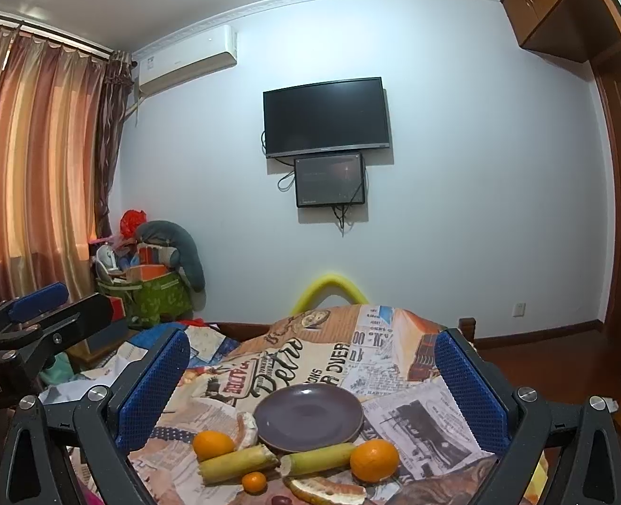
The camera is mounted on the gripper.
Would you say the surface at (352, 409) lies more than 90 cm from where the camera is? no
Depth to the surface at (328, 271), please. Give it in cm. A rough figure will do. 178 cm
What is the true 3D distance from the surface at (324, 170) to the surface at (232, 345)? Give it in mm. 1050 mm
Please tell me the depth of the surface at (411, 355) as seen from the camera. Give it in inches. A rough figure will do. 27 in
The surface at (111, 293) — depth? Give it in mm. 1618 mm
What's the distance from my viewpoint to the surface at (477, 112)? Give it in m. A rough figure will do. 1.43 m
